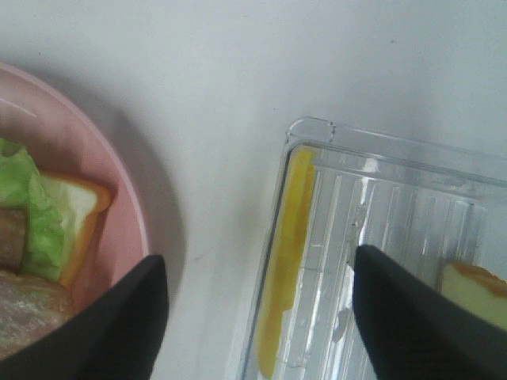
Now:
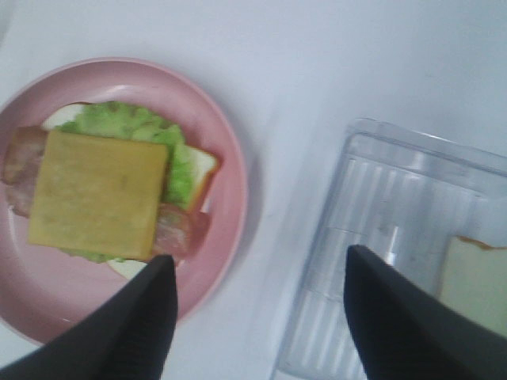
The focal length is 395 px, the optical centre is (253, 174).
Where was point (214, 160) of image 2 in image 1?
[95, 195]
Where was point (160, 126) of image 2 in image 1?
[2, 152]
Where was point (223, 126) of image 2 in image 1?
[103, 144]
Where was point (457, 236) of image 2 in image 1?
[451, 264]
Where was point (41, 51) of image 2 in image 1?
out of view
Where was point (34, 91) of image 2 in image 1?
out of view
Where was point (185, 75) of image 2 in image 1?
[50, 65]
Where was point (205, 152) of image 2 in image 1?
[81, 183]
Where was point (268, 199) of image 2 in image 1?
[192, 237]
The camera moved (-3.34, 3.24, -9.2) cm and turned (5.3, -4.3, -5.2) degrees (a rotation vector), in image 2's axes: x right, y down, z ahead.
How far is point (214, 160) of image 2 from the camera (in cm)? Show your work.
Same point in image 1: (95, 195)
Lens distortion: small
Without the rotation = (95, 195) rotated by (-5.3, 4.3, 5.2) degrees = (125, 218)
Parallax in x = 125 − 214 = -89 px
Pixels from centre = 125 − 253 = -128 px
Depth = (focal length × move right − pixels from centre × move ahead) / parallax = (395 × (-3.34) − (-128) × (-9.2)) / (-89) = (-1319.3 − 1177.6) / (-89) = -2496.9 / (-89) = 28.1 cm
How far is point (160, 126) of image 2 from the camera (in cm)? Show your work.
Same point in image 1: (2, 152)
Lens distortion: small
Without the rotation = (2, 152) rotated by (-5.3, 4.3, 5.2) degrees = (44, 168)
Parallax in x = 44 − 160 = -116 px
Pixels from centre = 44 − 253 = -209 px
Depth = (focal length × move right − pixels from centre × move ahead) / parallax = (395 × (-3.34) − (-209) × (-9.2)) / (-116) = (-1319.3 − 1922.8) / (-116) = -3242.1 / (-116) = 27.9 cm
